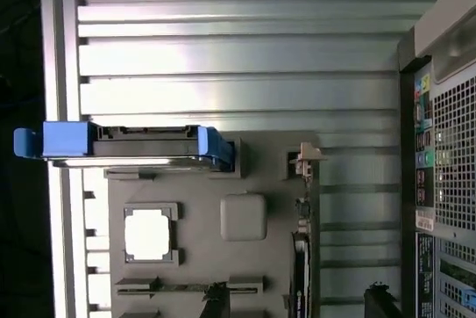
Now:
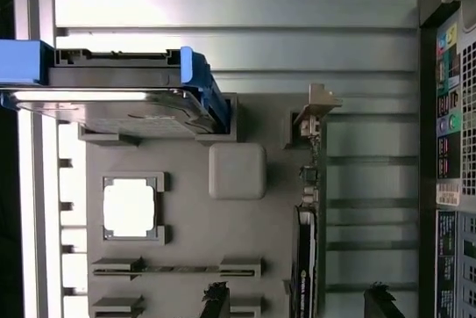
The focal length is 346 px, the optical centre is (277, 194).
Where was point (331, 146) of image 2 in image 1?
[324, 177]
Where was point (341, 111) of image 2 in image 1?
[332, 145]
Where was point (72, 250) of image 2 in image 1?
[96, 271]
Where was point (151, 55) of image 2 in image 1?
[173, 130]
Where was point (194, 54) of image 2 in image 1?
[208, 131]
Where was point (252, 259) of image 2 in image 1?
[255, 278]
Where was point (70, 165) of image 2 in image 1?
[93, 196]
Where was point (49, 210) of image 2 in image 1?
[76, 236]
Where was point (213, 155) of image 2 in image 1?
[223, 206]
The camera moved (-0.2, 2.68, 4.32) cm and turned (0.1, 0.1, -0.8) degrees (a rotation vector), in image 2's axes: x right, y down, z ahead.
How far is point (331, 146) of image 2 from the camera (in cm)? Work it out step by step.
Match in image 1: (324, 177)
Lens distortion: small
Corrected for the turn = (324, 177) rotated by (-0.1, -0.1, 0.8) degrees = (324, 178)
Disparity in y = 178 − 146 = 32 px
Pixels from centre = 178 − 194 = -16 px
Depth = (focal length × move down − pixels from centre × move ahead) / disparity = (346 × 2.68 − (-16) × 4.32) / 32 = (927.28 − (-69.12)) / 32 = 996.4 / 32 = 31.1 cm
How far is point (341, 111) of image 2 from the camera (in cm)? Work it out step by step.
Match in image 1: (332, 145)
Lens distortion: small
Corrected for the turn = (332, 145) rotated by (-0.1, -0.1, 0.8) degrees = (332, 146)
Disparity in y = 146 − 111 = 35 px
Pixels from centre = 146 − 194 = -48 px
Depth = (focal length × move down − pixels from centre × move ahead) / disparity = (346 × 2.68 − (-48) × 4.32) / 35 = (927.28 − (-207.36)) / 35 = 1134.64 / 35 = 32.4 cm
